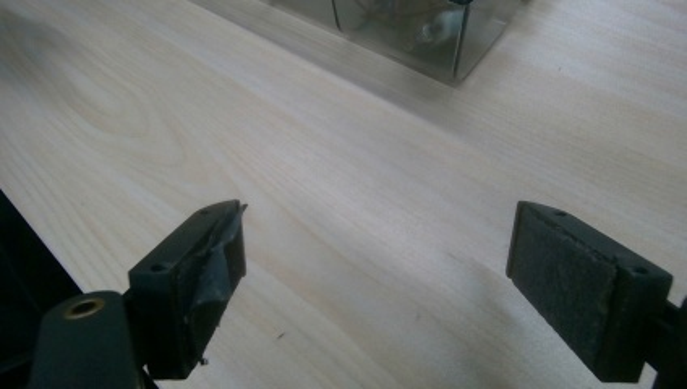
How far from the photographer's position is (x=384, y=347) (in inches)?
4.42

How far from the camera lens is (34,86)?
0.652ft

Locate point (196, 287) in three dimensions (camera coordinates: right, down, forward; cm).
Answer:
(-2.9, 1.8, 6.9)

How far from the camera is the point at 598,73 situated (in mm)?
147

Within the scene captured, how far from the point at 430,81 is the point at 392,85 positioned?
0.017m

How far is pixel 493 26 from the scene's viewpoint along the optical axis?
6.11 inches

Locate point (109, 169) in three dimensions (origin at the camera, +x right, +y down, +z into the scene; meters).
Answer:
(-0.109, -0.012, 0.163)

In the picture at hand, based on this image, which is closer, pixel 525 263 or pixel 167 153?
pixel 525 263

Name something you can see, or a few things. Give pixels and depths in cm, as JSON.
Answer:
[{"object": "box", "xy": [404, 28], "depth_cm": 15.3}]

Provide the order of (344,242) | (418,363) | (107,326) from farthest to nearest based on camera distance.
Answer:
(344,242)
(418,363)
(107,326)

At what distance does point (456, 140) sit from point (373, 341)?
0.083m

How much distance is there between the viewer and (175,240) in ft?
0.238

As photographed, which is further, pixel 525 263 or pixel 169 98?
pixel 169 98

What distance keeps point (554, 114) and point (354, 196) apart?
0.088m

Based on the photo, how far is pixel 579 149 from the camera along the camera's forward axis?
133 millimetres

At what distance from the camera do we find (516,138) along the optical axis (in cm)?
13.9

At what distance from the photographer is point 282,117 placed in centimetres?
16.1
